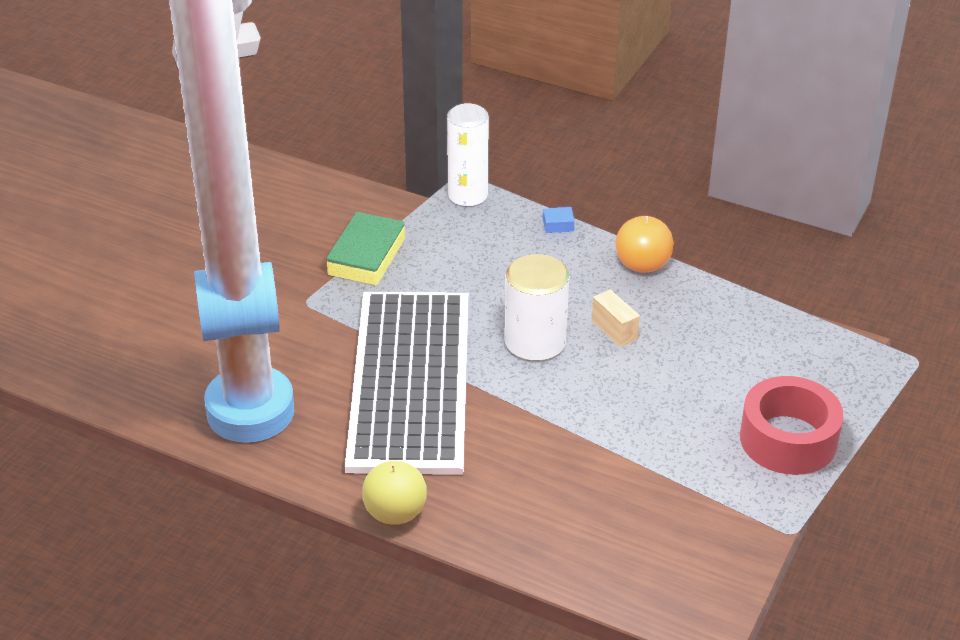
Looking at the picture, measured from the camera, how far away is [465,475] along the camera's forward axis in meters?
1.786

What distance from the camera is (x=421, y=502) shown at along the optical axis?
1.707 metres

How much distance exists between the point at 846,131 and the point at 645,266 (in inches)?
52.21

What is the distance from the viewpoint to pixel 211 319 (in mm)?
1711

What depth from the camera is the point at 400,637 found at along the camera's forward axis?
256.3 cm

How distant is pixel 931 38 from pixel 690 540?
2.581 meters

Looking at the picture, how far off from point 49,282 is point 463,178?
1.791 ft

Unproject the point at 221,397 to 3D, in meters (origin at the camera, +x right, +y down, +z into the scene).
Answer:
(-0.292, 0.088, 1.828)

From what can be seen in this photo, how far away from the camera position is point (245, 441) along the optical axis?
5.961 feet

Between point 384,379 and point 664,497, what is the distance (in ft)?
1.164

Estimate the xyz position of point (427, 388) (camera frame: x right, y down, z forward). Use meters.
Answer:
(-0.061, 0.079, 1.868)

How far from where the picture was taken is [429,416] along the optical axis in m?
1.831

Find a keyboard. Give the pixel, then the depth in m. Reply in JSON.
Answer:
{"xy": [410, 382], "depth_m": 1.878}

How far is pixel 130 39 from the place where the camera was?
3939 millimetres

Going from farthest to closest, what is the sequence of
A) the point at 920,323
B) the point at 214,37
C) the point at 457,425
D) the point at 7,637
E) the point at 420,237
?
1. the point at 920,323
2. the point at 7,637
3. the point at 420,237
4. the point at 457,425
5. the point at 214,37

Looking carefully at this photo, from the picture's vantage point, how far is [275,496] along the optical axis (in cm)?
176.2

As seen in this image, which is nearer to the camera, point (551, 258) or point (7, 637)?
point (551, 258)

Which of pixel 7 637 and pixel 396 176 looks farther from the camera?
pixel 396 176
